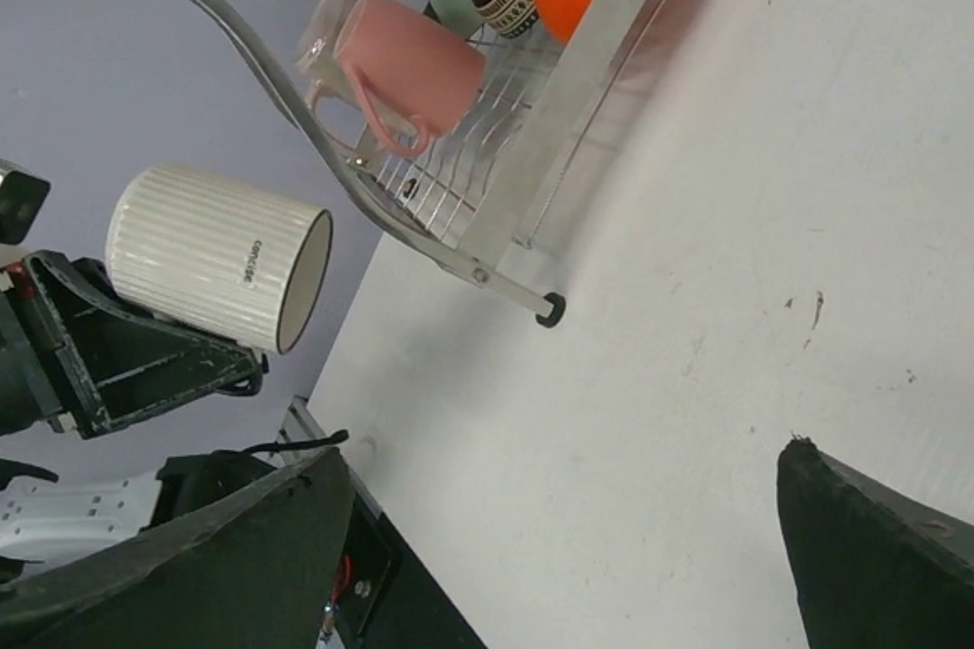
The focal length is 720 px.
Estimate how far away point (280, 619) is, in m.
0.112
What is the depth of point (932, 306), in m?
0.273
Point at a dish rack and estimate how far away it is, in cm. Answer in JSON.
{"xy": [496, 196], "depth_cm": 44.0}
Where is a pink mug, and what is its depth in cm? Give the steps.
Pixel: (412, 67)
Edge pixels: (339, 37), (461, 118)
Size in pixels = sqrt((461 - 339)^2 + (118 - 37)^2) = 146 px
Actual size ≈ 11.1 cm
Depth = focal length * actual size / size in pixels = 720 * 11.1 / 146 = 54.7 cm
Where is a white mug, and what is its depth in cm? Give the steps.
Pixel: (220, 246)
Edge pixels: (193, 325), (238, 183)
Size in pixels = sqrt((238 - 193)^2 + (325 - 183)^2) = 149 px
Actual size ≈ 7.9 cm
Depth = focal length * actual size / size in pixels = 720 * 7.9 / 149 = 38.2 cm
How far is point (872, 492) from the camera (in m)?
0.113
